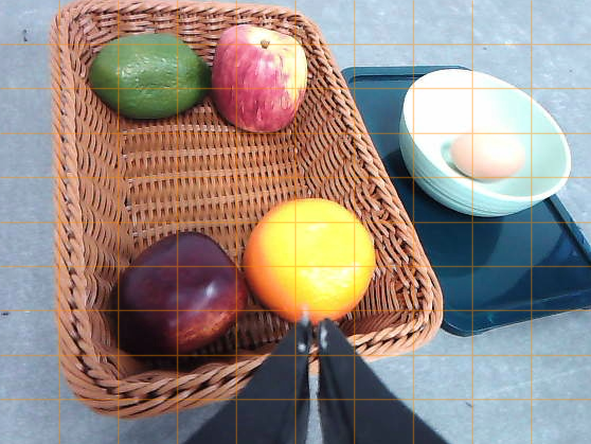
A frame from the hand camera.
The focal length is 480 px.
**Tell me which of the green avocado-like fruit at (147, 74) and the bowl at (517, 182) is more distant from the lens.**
bowl

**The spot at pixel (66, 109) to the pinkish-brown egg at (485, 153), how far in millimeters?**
326

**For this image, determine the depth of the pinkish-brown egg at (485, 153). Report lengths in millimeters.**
415

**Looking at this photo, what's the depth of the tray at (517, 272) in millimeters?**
370

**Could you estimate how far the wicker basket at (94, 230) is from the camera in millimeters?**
270

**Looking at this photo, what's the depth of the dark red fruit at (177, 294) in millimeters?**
238

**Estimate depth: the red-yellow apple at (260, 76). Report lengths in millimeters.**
332

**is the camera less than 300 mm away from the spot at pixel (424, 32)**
No.

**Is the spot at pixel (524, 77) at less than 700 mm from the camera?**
Yes.

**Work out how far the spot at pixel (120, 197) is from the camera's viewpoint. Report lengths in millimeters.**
321

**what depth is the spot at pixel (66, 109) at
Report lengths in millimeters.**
295

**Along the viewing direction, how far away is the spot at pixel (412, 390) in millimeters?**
305

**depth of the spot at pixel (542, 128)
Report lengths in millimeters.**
397

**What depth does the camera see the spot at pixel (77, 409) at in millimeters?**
266

